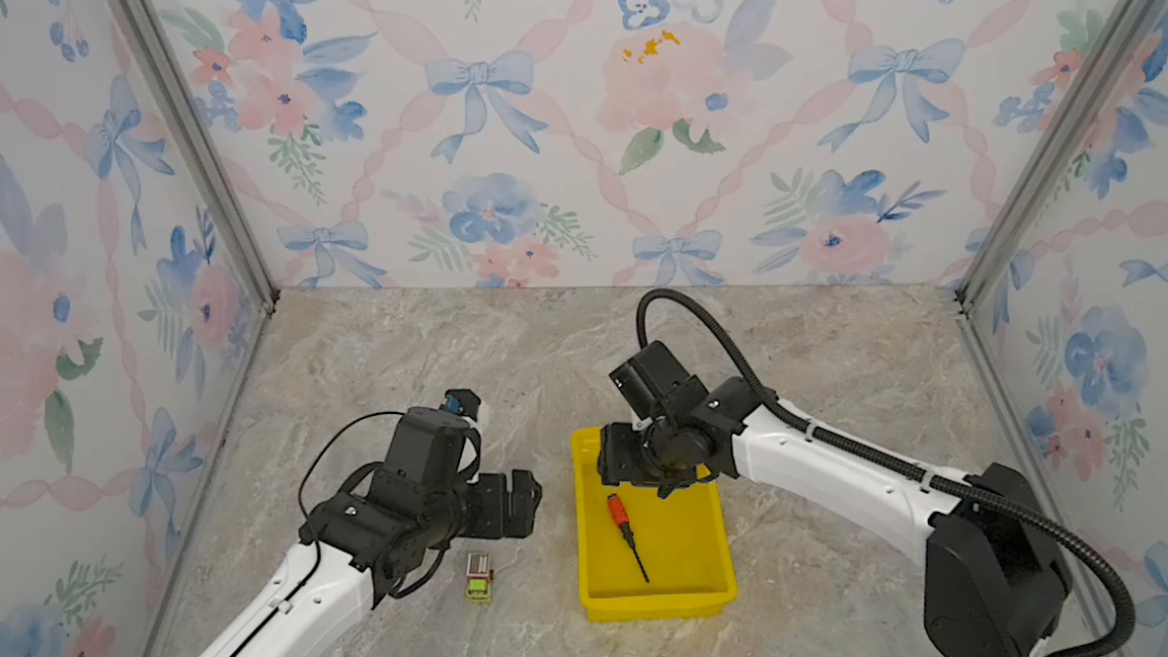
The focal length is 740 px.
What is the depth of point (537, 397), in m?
1.093
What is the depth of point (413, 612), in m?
0.893
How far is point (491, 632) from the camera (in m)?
0.879
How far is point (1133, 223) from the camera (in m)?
0.917
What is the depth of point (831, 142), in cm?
104.7
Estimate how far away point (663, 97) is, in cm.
99.4
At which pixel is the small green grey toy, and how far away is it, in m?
(480, 570), 0.889 m
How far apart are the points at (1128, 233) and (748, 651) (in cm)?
69.6
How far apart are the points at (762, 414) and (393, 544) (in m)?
0.320
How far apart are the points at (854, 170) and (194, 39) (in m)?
0.911
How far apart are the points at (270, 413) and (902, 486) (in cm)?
87.4
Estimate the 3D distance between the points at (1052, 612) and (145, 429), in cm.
97.3
